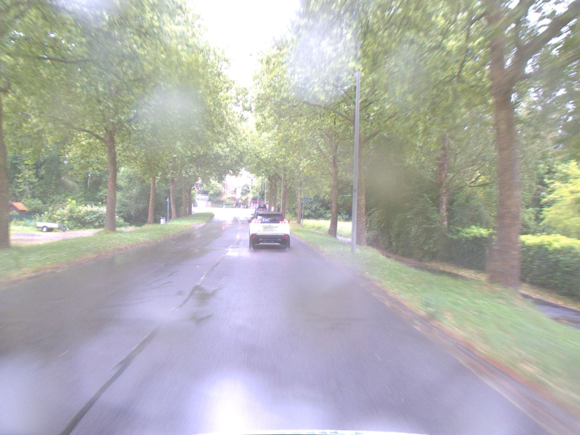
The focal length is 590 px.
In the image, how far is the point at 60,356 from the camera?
6.09 meters

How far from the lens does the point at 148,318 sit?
26.3ft

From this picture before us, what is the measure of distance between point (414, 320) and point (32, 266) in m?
9.48

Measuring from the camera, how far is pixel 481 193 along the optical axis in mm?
39255

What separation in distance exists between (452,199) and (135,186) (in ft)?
152

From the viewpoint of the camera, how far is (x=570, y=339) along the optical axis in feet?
21.6

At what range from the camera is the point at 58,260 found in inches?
608

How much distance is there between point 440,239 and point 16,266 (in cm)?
2631

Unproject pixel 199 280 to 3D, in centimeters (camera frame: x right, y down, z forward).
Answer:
(-197, 130, 1275)

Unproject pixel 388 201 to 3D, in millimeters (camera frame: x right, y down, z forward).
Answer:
(7126, -1087, 42204)

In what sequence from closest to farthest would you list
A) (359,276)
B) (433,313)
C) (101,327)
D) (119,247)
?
(101,327), (433,313), (359,276), (119,247)

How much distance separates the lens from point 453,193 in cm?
3645

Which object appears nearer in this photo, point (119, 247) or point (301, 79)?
point (119, 247)

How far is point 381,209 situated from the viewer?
45.3m

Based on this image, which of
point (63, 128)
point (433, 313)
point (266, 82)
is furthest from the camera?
point (63, 128)

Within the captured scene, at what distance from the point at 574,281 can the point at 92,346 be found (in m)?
18.9

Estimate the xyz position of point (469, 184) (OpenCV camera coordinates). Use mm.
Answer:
(10414, -1812, 33960)

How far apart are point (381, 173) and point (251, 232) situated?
18.2 m

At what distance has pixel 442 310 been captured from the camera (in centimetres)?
848

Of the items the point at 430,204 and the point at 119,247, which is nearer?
the point at 119,247

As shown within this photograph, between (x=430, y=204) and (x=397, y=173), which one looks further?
(x=397, y=173)

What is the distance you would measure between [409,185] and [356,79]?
15281mm

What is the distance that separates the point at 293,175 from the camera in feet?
254
